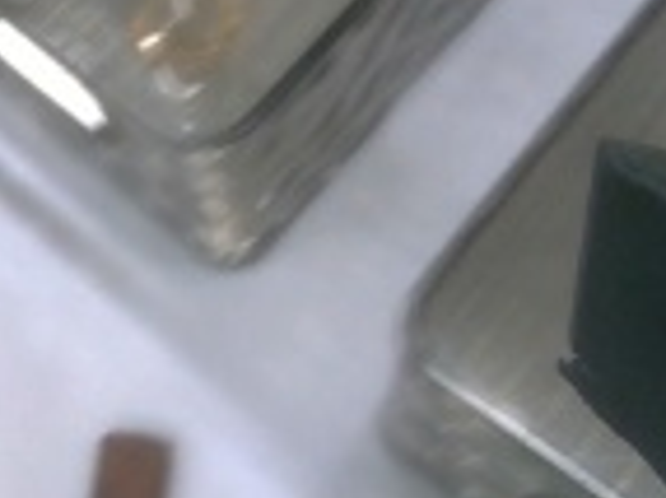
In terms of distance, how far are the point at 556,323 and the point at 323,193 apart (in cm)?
6.3

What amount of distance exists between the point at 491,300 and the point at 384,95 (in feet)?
0.18

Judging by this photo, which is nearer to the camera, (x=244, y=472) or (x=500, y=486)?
(x=500, y=486)

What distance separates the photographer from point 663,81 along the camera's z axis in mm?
277

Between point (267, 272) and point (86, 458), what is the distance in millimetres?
62

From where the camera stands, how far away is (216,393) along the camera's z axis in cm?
24.5

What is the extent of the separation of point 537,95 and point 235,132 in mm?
117

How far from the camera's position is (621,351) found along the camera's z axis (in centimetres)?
9.8

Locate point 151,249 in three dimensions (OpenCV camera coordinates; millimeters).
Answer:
(-47, 0, 256)

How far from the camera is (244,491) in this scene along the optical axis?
0.24m

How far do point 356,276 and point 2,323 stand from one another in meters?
0.09

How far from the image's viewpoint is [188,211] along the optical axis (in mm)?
232

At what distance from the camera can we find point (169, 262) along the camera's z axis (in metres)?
0.26

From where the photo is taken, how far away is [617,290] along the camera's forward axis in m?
0.10

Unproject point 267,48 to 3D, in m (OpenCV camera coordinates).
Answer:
(-0.018, -0.055, 0.274)

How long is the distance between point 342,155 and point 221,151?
0.07m

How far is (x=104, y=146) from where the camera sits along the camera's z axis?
9.15 inches

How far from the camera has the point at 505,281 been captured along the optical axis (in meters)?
0.25

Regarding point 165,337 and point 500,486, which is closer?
point 500,486

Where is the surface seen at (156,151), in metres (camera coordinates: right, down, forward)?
(-0.036, -0.020, 0.204)
